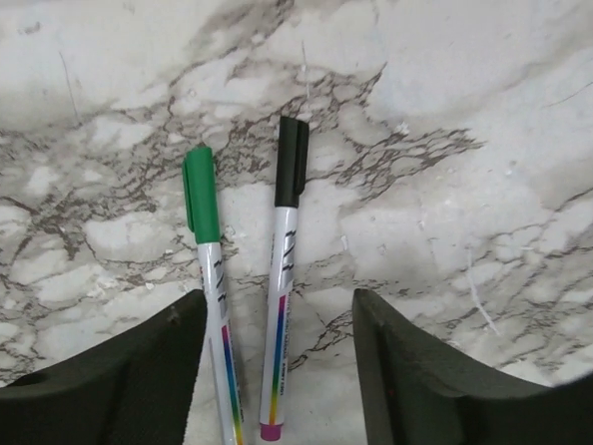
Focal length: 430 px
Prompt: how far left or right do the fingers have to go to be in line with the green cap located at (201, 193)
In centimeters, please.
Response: With respect to the gripper tips, the lateral displacement of the green cap located at (201, 193) is 3.5 centimeters to the left.

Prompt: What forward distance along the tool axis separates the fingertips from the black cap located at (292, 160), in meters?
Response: Along the tool axis, the black cap located at (292, 160) sits beyond the tool tip by 0.067 meters.

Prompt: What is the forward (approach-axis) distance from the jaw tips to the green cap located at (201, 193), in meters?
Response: Projected onto the approach axis, the distance from the fingertips to the green cap located at (201, 193) comes to 0.056 meters.

